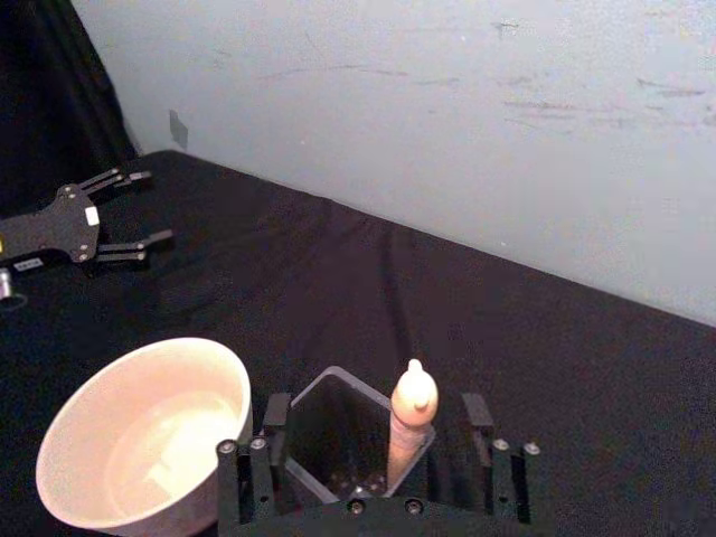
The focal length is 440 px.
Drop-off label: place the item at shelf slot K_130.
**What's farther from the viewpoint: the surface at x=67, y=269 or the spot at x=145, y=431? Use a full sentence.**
Between the surface at x=67, y=269 and the spot at x=145, y=431, the one lying at greater depth is the surface at x=67, y=269.

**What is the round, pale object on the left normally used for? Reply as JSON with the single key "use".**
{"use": "holding food or liquid"}

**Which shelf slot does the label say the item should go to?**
The item should go to shelf slot K_130.

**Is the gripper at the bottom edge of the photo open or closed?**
The gripper is open, with its two fingers spread apart.

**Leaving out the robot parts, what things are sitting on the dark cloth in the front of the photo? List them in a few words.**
White bowl, dark square container, peach-coloured round-topped object

